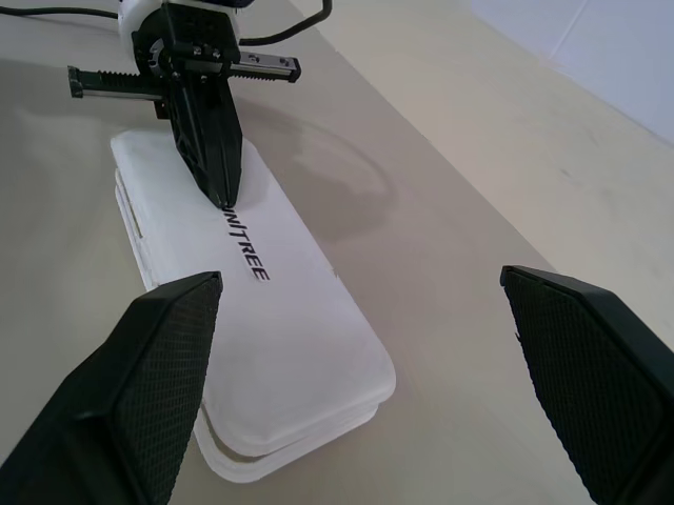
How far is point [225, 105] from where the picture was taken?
0.238 m

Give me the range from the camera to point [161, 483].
0.067 m

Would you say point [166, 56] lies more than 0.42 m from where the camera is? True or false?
False

